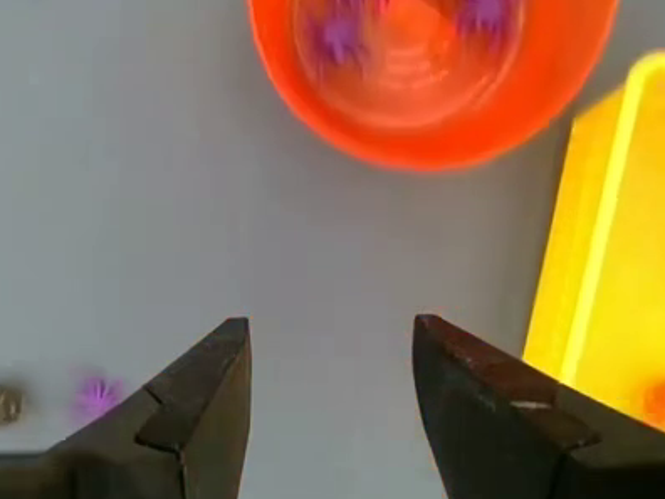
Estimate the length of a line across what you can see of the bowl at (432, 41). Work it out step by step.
Real size ≈ 10.8 cm
Edge pixels: (264, 63), (595, 63)
Apparent size = 595 - 264 = 331 px
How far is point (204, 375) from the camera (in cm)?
7.9
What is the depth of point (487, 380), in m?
0.076
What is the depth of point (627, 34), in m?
0.215
